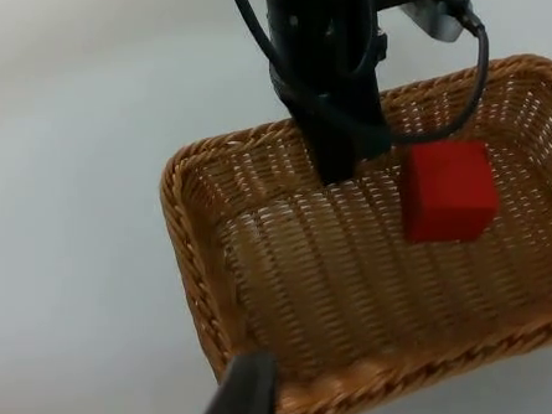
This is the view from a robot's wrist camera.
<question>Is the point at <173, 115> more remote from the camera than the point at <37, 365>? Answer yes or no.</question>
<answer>yes</answer>
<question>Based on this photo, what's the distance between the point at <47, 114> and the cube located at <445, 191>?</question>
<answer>They're about 11.5 in apart.</answer>
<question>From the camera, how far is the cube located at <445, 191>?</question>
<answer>Close to 18.7 in.</answer>
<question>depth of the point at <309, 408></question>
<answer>16.2 in.</answer>
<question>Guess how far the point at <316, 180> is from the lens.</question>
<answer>20.6 in, roughly.</answer>
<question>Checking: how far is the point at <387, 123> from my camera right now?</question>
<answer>The point at <387, 123> sits about 20.2 in away.</answer>
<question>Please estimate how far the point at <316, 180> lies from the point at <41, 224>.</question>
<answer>That's roughly 7.5 in.</answer>
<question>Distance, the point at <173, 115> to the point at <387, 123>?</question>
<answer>About 6.4 in, straight-line.</answer>
